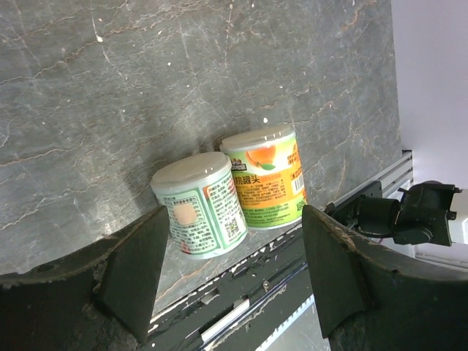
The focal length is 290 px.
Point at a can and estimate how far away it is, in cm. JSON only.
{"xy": [264, 155], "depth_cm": 25.3}
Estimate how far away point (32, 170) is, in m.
0.193
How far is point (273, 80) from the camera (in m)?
0.358
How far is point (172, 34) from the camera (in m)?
0.262
